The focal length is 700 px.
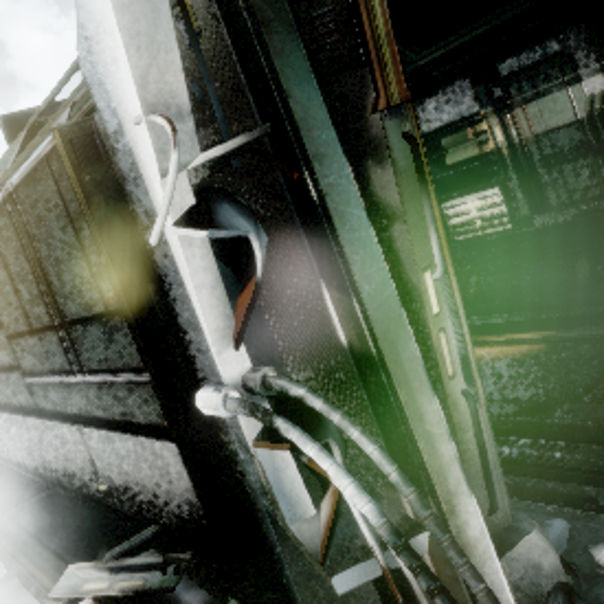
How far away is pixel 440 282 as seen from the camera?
2.57 meters

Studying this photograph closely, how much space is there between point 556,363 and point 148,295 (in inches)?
175

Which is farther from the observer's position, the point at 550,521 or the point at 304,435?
the point at 550,521

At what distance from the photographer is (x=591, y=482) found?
4675 millimetres

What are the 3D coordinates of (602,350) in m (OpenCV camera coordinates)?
(2.65, 0.42, 6.87)

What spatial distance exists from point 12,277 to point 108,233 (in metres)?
1.95

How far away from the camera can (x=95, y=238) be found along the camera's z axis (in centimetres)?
372

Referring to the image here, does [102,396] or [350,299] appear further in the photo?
[102,396]

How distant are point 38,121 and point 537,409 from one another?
550 centimetres

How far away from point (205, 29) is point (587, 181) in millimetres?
9469

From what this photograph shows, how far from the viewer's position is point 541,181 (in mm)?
11402

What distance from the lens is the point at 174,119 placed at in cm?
185

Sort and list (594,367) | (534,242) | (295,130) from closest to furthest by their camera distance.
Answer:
(295,130) < (594,367) < (534,242)

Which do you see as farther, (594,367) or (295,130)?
(594,367)

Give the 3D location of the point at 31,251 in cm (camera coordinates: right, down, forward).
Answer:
(-189, -36, 465)

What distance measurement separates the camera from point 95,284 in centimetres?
396

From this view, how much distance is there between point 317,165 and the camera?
2372 millimetres

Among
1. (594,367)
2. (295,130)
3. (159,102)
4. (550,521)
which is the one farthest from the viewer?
(594,367)

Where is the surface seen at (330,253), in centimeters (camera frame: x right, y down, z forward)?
(8, -17, 246)

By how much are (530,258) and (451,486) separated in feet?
25.4

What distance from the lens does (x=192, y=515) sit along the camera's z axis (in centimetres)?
412

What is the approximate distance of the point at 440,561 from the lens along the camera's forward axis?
8.76 ft

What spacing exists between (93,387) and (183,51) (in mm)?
2708
